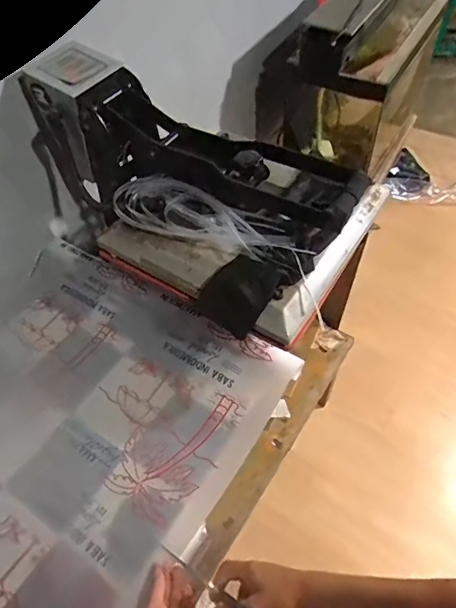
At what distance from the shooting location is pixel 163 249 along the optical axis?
69.9 cm

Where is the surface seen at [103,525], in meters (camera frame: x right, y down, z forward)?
(-0.182, 0.324, 0.618)

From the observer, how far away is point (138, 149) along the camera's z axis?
75.4 cm

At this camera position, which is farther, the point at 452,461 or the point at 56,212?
the point at 452,461

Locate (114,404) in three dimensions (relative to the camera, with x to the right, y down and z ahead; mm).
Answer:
(-197, 176, 737)

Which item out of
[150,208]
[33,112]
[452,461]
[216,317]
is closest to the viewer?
[216,317]

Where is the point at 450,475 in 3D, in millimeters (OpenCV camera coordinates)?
(897, 692, 1705)

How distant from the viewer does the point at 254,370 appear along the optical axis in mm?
726

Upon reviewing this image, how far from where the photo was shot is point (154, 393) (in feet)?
2.440

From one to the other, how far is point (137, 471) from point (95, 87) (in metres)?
0.652

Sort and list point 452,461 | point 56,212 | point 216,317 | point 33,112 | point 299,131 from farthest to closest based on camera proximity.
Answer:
point 452,461
point 299,131
point 56,212
point 33,112
point 216,317

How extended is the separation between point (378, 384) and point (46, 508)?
1.525m

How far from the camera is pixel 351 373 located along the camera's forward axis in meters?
1.930

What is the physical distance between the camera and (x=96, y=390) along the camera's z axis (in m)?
0.757

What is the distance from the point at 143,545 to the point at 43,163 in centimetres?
74.9

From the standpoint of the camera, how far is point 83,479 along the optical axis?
0.659 m

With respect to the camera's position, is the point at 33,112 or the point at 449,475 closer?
the point at 33,112

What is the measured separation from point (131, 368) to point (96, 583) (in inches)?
13.01

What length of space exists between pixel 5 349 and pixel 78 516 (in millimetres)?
361

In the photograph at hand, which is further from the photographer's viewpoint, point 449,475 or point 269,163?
point 449,475

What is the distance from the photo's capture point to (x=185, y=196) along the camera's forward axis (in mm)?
756

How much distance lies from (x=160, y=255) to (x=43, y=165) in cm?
39.9

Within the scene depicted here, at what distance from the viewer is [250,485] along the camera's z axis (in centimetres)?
107.8
